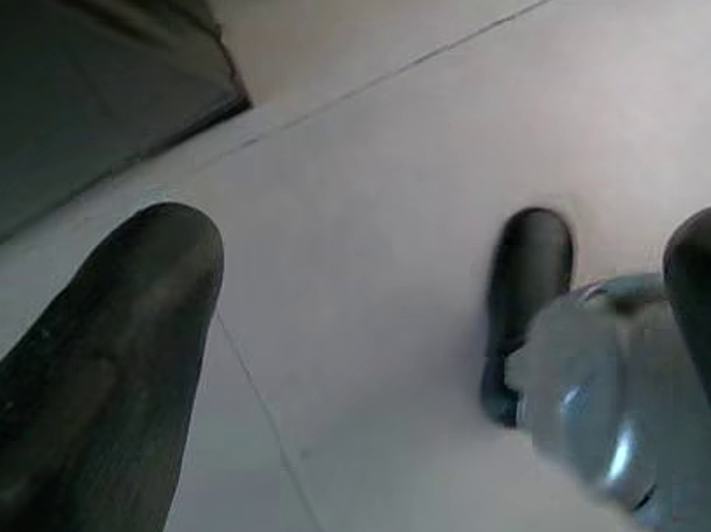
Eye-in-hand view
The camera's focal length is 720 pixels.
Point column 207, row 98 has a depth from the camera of 56.1 cm.
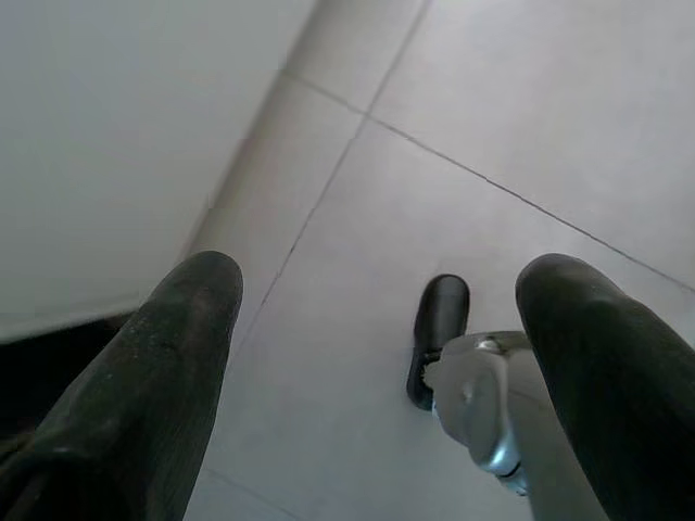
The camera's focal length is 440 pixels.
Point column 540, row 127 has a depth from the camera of 62.6 cm.
